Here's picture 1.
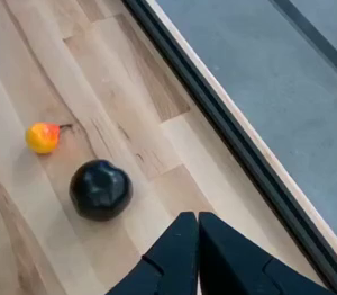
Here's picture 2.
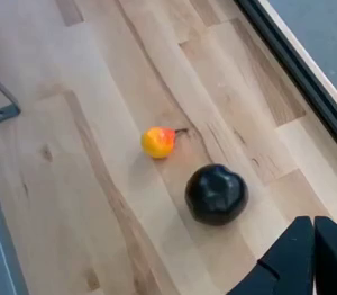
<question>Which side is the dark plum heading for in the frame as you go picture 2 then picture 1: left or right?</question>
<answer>left</answer>
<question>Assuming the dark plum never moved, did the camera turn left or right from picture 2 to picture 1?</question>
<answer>right</answer>
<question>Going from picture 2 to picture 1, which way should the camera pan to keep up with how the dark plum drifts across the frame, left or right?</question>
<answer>left</answer>
